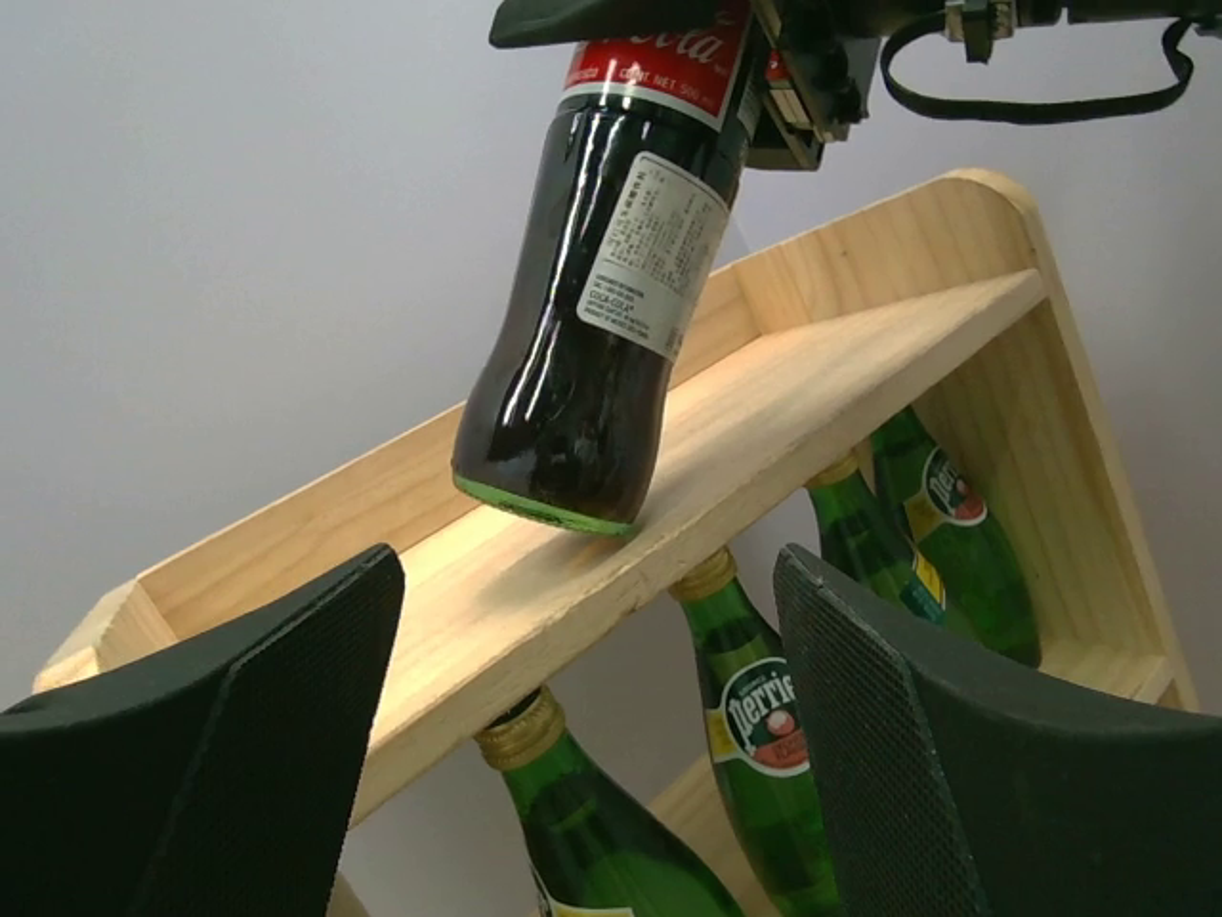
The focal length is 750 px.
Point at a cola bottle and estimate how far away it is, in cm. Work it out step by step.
Position in the image: (652, 132)
Endpoints: (527, 226), (705, 279)
Apparent size = sqrt((705 - 527)^2 + (279 - 226)^2) = 186 px
True size: about 5.6 cm
Distance = focal length * true size / apparent size = 750 * 5.6 / 186 = 22.6 cm
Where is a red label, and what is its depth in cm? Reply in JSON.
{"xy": [684, 71], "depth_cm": 20.8}
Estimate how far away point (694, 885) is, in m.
0.25
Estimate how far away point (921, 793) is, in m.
0.08
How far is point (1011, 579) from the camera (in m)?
0.40
